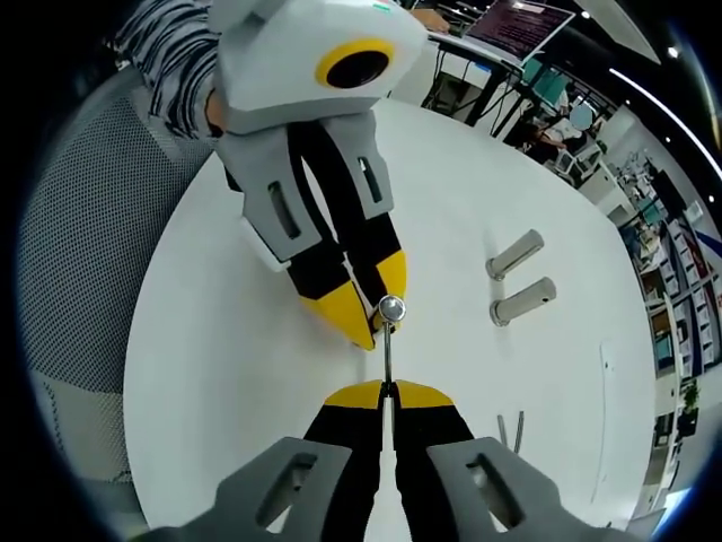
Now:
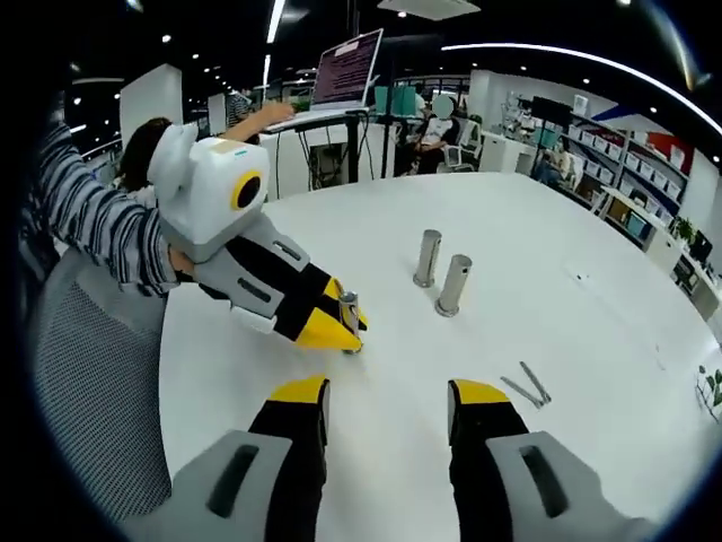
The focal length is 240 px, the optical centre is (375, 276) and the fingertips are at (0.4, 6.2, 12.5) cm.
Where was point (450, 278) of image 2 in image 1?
[525, 294]
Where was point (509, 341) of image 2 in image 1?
[524, 386]
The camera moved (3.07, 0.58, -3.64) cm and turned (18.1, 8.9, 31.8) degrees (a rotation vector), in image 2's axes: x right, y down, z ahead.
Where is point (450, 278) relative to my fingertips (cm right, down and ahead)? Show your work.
In image 1: (525, 294)
Lens distortion: too large to triangulate
Depth: about 22.0 cm
Right of the camera: about 7.1 cm
Down from the camera: about 0.1 cm
From the fingertips = (right, down, depth) - fingertips = (7.1, 0.1, 22.0) - (0.4, 6.2, 12.5) = (6.7, -6.1, 9.5) cm
Between the fingers? no
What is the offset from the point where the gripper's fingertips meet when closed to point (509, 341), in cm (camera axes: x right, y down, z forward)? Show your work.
In image 1: (524, 386)
Lens distortion: too large to triangulate
Depth: about 21.3 cm
Right of the camera: about 13.8 cm
Down from the camera: about 6.7 cm
From the fingertips = (right, down, depth) - fingertips = (13.8, 6.7, 21.3) - (0.4, 6.2, 12.5) = (13.4, 0.5, 8.8) cm
Between the fingers? no
